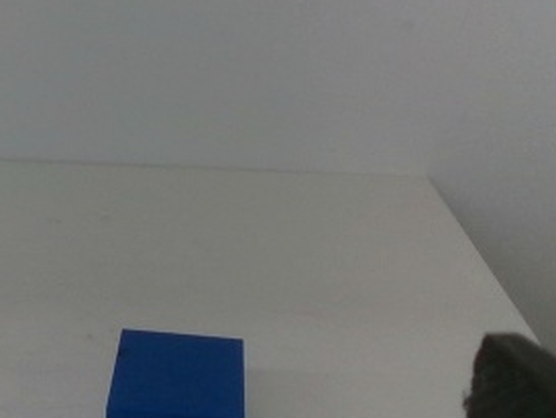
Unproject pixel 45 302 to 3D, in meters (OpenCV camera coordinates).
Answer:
(-0.123, 0.051, 0.482)

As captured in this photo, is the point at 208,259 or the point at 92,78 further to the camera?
the point at 92,78

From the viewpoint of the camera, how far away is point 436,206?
25.56 inches

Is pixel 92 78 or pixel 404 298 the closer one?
pixel 404 298

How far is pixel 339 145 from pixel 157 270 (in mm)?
202

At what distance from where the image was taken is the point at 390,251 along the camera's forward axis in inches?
22.87

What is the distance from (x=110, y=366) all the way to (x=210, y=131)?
25.6 centimetres

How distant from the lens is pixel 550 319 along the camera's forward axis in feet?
2.50

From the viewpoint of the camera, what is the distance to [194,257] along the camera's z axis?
1.793 ft

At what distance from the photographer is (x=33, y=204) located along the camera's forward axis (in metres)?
0.58

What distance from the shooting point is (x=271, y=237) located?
0.58 metres

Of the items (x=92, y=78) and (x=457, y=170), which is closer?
(x=92, y=78)

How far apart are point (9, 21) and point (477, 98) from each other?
33.0 cm

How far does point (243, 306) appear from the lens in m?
0.50

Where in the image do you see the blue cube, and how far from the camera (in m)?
[178, 416], 0.327 m

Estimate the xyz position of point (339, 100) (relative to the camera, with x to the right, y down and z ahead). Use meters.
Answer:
(0.043, -0.076, 0.659)

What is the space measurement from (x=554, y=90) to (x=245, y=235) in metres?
0.25

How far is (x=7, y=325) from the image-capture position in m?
0.46
